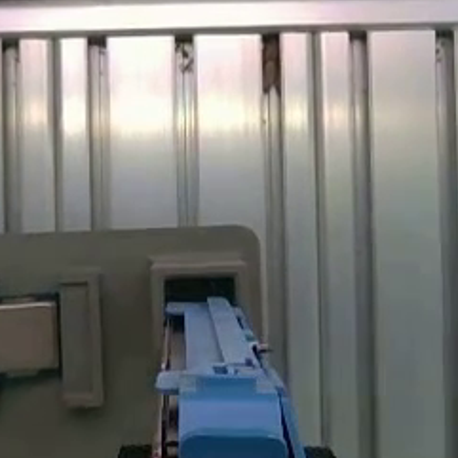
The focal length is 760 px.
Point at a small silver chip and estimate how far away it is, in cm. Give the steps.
Location: (18, 325)
Edge pixels: (18, 301), (22, 375)
Size in pixels = √((22 - 18)² + (375 - 301)²) = 74 px
True size ≈ 3.2 cm
Distance from the camera = focal length · true size / size in pixels = 760 · 3.2 / 74 = 32.9 cm
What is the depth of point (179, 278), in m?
0.317
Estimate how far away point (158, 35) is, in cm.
35.0
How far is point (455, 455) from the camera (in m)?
0.345
